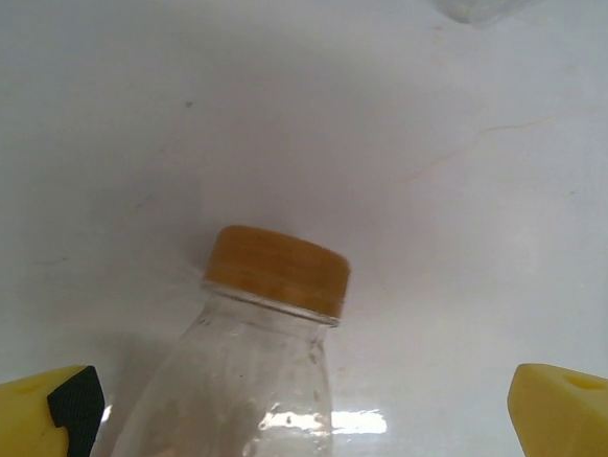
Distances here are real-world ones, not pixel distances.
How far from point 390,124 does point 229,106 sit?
5.9 centimetres

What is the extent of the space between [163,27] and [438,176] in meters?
0.109

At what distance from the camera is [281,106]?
0.137 metres

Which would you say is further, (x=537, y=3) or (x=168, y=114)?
(x=537, y=3)

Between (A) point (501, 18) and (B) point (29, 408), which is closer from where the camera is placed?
(B) point (29, 408)

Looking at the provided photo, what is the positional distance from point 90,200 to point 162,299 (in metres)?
0.036

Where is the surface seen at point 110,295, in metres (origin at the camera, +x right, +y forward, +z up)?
(-0.058, 0.121, -0.020)

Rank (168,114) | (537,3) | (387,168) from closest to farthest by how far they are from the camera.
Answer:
(168,114)
(387,168)
(537,3)

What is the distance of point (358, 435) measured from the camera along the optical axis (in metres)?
0.150

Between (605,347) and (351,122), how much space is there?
16.4cm

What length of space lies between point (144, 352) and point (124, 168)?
0.185 ft

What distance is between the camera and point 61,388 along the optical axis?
0.079m

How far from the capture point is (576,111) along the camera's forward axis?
0.184 meters

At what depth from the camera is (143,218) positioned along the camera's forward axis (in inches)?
4.86

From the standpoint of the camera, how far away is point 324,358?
142mm

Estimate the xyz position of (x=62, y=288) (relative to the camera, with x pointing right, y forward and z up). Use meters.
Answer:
(-0.070, 0.116, -0.017)

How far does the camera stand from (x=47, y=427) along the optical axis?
7.5 cm

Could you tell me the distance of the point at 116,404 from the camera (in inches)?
4.85

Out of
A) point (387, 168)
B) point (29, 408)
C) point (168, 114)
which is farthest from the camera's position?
point (387, 168)

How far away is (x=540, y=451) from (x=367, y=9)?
0.141 meters

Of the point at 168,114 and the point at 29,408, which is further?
the point at 168,114

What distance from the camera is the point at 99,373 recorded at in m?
0.121

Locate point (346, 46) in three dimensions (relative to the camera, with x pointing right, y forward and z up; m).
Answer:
(0.015, 0.144, 0.064)
